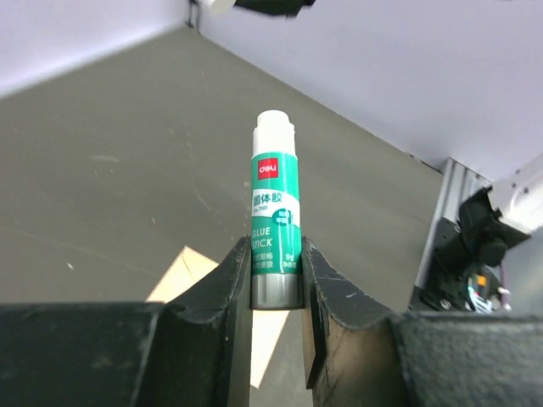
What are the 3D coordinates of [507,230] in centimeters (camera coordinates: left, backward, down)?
(-30.6, -43.3, 3.5)

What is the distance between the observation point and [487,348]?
0.113ft

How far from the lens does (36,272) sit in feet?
1.236

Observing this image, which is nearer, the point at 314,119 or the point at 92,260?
the point at 92,260

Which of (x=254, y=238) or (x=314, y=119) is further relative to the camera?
(x=314, y=119)

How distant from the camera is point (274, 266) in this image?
4.81 inches

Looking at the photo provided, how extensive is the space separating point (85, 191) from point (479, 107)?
74.3 centimetres

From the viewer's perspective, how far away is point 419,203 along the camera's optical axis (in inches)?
25.45

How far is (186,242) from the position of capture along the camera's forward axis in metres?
0.453

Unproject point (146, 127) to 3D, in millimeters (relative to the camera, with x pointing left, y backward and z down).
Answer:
(222, -565, -131)

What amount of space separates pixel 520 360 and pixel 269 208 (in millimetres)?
101

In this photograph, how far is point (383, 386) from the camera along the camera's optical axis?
4.0 cm

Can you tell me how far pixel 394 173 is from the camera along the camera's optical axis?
0.683m

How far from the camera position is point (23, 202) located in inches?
16.64

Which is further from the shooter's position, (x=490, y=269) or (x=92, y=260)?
(x=490, y=269)

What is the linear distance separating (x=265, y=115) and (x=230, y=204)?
1.233ft

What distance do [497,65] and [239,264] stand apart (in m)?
0.725

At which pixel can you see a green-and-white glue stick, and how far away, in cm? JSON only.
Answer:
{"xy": [274, 186], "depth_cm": 13.3}
